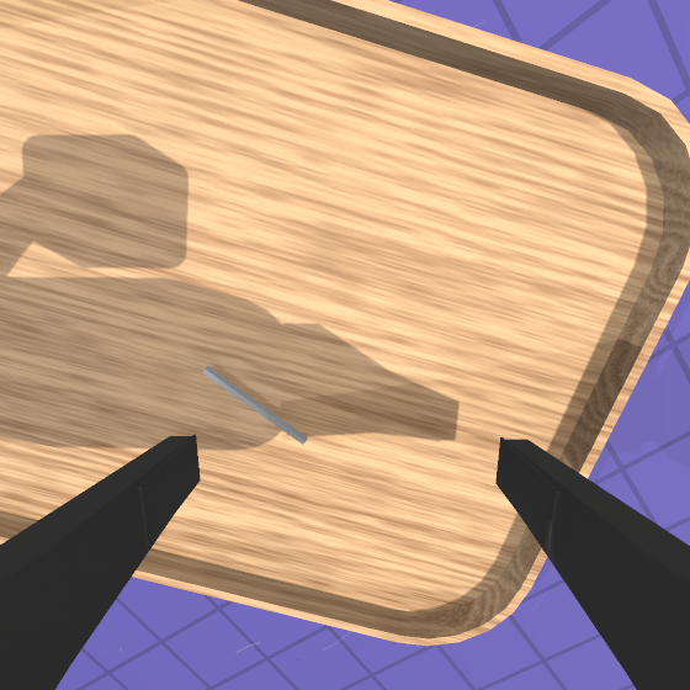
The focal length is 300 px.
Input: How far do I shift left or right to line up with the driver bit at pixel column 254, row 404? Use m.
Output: Roughly 0.036 m left for the driver bit at pixel column 254, row 404.
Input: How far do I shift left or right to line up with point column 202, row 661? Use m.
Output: Roughly 0.073 m left for point column 202, row 661.
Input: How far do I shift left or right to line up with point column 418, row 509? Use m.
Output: Roughly 0.030 m right for point column 418, row 509.
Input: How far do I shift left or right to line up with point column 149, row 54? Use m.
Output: Roughly 0.063 m left for point column 149, row 54.
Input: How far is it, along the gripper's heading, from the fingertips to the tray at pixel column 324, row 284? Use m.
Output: 0.021 m ahead.
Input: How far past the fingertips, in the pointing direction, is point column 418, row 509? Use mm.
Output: That'd be 22 mm.
